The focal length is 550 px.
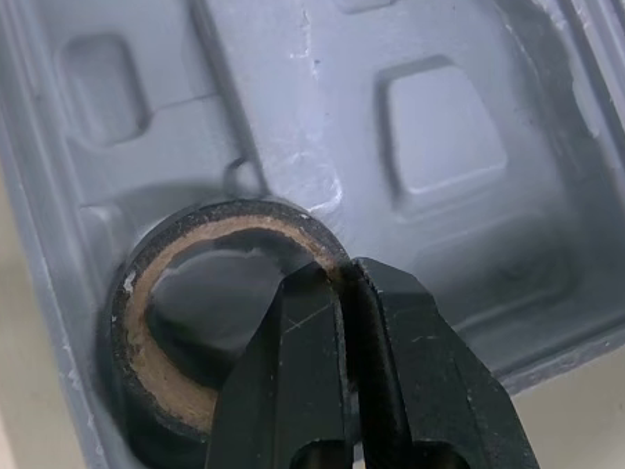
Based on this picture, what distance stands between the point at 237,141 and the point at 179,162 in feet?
0.039

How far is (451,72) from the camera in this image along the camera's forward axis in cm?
12.2

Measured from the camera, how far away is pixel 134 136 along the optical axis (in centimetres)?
10.3

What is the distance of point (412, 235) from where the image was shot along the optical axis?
0.115 meters

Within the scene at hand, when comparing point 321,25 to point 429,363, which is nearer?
point 429,363

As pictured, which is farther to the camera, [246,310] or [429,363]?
[246,310]

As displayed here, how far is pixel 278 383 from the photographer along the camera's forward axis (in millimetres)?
64

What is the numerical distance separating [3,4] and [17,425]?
78mm

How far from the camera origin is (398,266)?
0.113 meters

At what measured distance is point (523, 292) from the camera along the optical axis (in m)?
0.118

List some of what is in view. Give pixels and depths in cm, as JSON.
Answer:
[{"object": "black tape roll", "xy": [172, 361], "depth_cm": 9.6}]

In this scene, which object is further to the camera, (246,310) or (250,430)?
(246,310)

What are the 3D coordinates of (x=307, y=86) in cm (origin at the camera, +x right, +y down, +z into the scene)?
(-0.1, -3.1, 11.2)

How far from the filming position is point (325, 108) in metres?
0.114

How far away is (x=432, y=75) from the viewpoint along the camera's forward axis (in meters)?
0.121

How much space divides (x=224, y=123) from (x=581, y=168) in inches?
3.17

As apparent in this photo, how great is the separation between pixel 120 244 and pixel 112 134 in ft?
0.070

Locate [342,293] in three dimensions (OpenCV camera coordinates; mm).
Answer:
(5, 10, 95)
